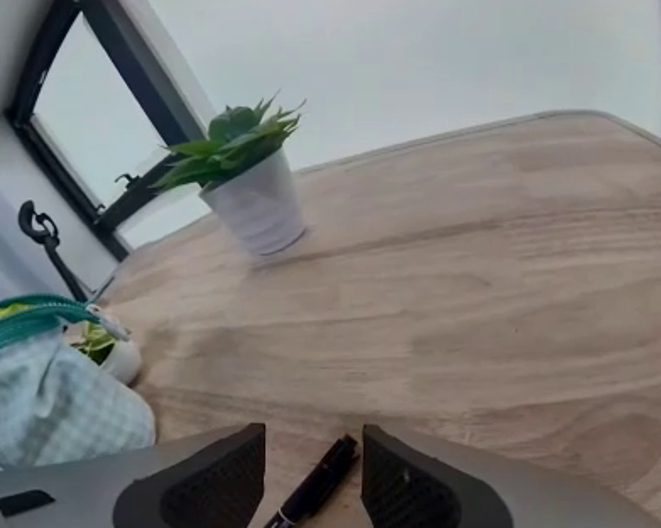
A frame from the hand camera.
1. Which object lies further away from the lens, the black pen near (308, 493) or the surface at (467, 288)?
The surface at (467, 288) sits farther back.
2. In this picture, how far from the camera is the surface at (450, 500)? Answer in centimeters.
About 4.8 cm from the camera.
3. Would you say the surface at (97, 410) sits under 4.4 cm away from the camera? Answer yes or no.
No
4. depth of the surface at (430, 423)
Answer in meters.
Roughly 0.105 m.
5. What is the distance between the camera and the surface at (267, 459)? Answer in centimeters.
Roughly 11.5 cm from the viewpoint.
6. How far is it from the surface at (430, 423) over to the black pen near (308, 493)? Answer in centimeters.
It's about 6.7 cm.
